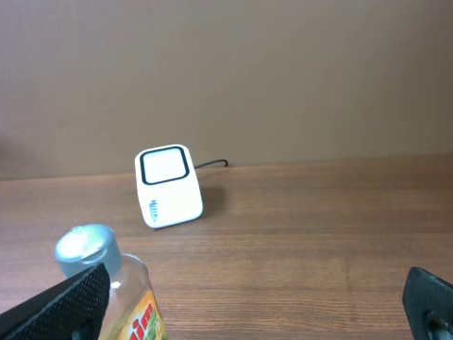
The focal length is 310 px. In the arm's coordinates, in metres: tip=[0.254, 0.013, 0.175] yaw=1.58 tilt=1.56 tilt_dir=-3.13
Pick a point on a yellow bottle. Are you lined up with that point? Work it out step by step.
Yellow bottle: at (86, 246)
Spot straight below the gripper: below the image
Gap right in the image ≈ -0.097 m
Gap up in the image ≈ 0.063 m
Image right, in the arm's axes = (cos(yaw), sin(yaw)) = (cos(1.58), sin(1.58)) = (-0.009, 1.000)
Image up, in the arm's axes = (-sin(yaw), cos(yaw)) = (-1.000, -0.009)
Move = gap right × image right + gap up × image up = -0.097 × (-0.009, 1.000) + 0.063 × (-1.000, -0.009) = (-0.062, -0.098) m
New position = tip + move = (0.254, 0.013) + (-0.062, -0.098) = (0.192, -0.085) m
Distance to move = √((-0.062)² + (-0.098)²) = 0.116 m
Lined up (within 0.02 m)? 0.116 ≥ 0.02, so no
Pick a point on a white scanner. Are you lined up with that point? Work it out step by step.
White scanner: at (170, 199)
Spot straight below the gripper: below the image
Gap right in the image ≈ -0.142 m
Gap up in the image ≈ 0.317 m
Image right, in the arm's axes = (cos(yaw), sin(yaw)) = (cos(1.58), sin(1.58)) = (-0.009, 1.000)
Image up, in the arm's axes = (-sin(yaw), cos(yaw)) = (-1.000, -0.009)
Move = gap right × image right + gap up × image up = -0.142 × (-0.009, 1.000) + 0.317 × (-1.000, -0.009) = (-0.316, -0.145) m
New position = tip + move = (0.254, 0.013) + (-0.316, -0.145) = (-0.062, -0.132) m
Distance to move = √((-0.316)² + (-0.145)²) = 0.348 m
Lined up (within 0.02 m)? 0.348 ≥ 0.02, so no
